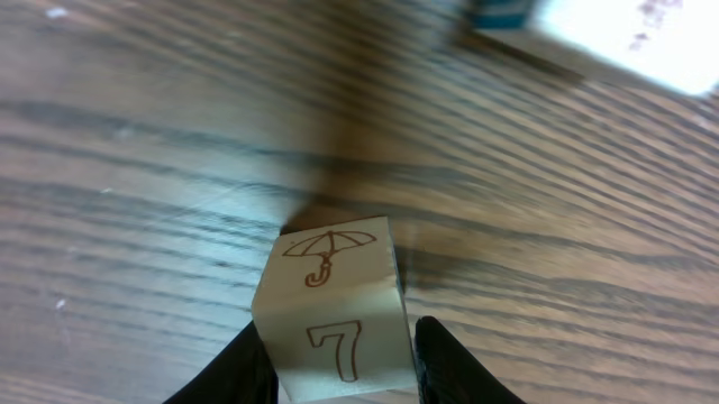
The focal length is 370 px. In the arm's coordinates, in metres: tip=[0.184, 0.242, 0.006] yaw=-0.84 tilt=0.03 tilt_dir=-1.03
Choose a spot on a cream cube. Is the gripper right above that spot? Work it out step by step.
Cream cube: at (335, 302)
Where the gripper would land: (355, 334)
Offset right in the picture ~ -0.004 m
Offset up in the picture ~ 0.022 m
Picture right, in the arm's axes = (cos(yaw), sin(yaw)) = (cos(-0.84), sin(-0.84)) = (0.667, -0.745)
Picture up, in the arm's axes = (-sin(yaw), cos(yaw)) = (0.745, 0.667)
Move = offset right * picture right + offset up * picture up = -0.004 * (0.667, -0.745) + 0.022 * (0.745, 0.667) = (0.014, 0.018) m
New position = tip + move = (0.184, 0.242) + (0.014, 0.018) = (0.198, 0.260) m
Length of the move = sqrt(0.014**2 + 0.018**2) = 0.023 m
Lined up (within 0.02 m)? 0.023 >= 0.02, so no
